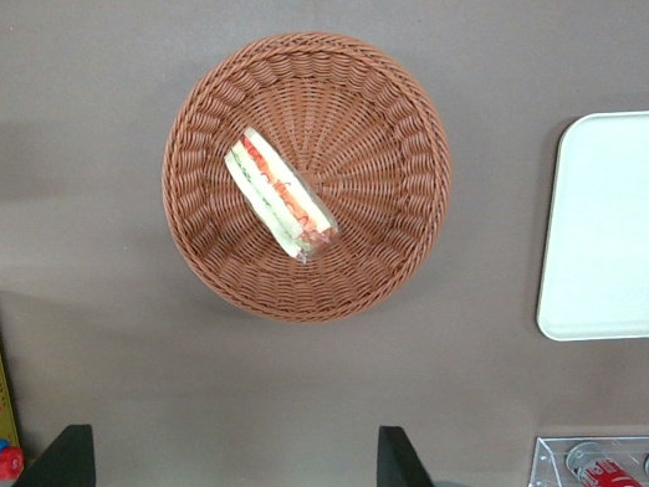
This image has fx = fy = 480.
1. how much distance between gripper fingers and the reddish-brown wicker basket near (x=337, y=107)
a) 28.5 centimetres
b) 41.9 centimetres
b
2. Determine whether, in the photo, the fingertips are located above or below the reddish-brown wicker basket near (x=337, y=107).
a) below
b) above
a
